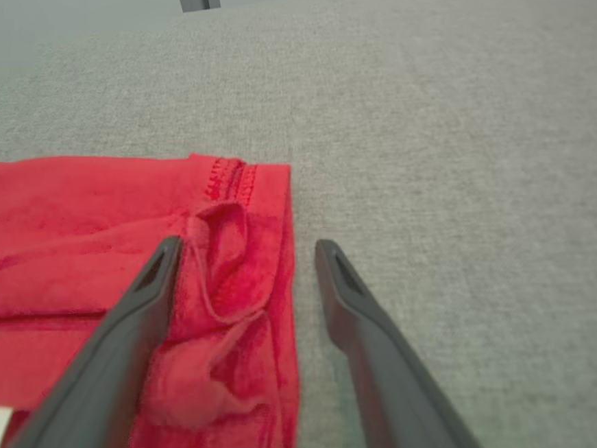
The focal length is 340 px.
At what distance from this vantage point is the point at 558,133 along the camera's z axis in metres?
0.147

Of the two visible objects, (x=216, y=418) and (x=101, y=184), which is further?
(x=101, y=184)

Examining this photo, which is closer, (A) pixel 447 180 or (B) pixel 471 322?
(B) pixel 471 322

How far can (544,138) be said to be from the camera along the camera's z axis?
144 millimetres

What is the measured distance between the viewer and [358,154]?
5.48 inches

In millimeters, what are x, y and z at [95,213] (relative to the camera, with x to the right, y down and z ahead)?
(-74, -4, 113)

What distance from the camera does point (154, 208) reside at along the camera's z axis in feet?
0.374

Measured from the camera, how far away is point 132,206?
0.114 metres

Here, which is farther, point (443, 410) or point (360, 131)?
point (360, 131)

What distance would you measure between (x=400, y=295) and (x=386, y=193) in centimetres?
4.0

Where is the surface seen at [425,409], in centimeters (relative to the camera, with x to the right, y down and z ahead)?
(2.3, 3.4, 6.3)

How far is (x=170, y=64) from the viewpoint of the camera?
194mm

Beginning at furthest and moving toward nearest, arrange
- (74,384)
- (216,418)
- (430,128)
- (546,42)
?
(546,42) > (430,128) > (216,418) > (74,384)

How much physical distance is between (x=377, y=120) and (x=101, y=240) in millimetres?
122

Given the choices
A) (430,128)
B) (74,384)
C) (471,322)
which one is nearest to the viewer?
(74,384)

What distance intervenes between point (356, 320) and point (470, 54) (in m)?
0.171

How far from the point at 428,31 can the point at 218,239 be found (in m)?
0.187

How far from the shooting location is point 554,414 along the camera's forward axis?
8.7 cm

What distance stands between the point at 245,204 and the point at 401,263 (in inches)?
2.13

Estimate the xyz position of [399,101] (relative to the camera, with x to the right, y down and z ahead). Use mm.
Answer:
(46, -56, 160)

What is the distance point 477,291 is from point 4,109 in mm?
253

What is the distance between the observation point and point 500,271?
109mm

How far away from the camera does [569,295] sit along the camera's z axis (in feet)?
0.344
